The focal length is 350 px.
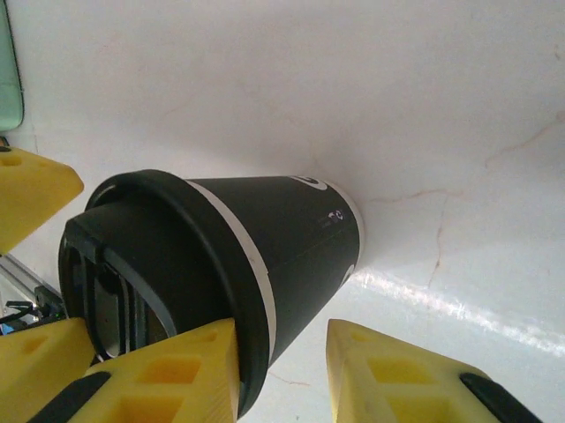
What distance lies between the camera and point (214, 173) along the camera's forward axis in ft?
0.787

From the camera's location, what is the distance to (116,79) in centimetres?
28.9

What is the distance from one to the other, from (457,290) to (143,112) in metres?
0.252

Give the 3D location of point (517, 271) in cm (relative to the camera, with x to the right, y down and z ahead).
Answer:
(9.9, 2.5, 14.3)

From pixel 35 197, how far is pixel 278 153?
13.0 centimetres

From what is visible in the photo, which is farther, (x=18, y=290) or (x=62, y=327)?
(x=18, y=290)

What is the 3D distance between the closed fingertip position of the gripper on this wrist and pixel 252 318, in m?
0.012

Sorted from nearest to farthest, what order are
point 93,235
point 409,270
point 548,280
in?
1. point 93,235
2. point 548,280
3. point 409,270

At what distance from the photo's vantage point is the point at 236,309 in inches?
3.39

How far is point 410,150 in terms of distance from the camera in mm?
159

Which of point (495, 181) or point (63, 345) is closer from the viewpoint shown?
point (63, 345)

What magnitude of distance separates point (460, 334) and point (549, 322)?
0.036 meters

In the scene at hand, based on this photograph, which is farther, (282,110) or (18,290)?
(18,290)

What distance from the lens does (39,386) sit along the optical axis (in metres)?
0.096

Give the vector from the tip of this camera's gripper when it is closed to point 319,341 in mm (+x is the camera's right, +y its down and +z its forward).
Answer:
(22, 47, 120)

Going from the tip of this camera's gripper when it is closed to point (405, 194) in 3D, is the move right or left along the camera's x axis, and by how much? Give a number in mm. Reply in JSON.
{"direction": "right", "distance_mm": 58}

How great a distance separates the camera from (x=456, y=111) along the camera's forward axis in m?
0.145

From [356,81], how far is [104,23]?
0.770 ft

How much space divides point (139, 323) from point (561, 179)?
155 millimetres

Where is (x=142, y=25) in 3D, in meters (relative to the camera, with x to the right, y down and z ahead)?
(-0.103, -0.139, 0.256)

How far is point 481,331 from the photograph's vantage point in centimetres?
15.6

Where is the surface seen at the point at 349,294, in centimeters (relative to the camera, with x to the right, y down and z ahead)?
(3.8, 4.7, 19.4)

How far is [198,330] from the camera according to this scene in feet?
0.267

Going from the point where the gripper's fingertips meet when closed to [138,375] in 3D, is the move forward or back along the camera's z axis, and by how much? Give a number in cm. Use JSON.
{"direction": "back", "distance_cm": 3.0}

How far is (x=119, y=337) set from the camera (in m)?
0.105

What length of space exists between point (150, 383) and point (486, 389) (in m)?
0.060

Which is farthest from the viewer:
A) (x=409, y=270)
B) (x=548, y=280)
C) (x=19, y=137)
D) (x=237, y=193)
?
(x=19, y=137)
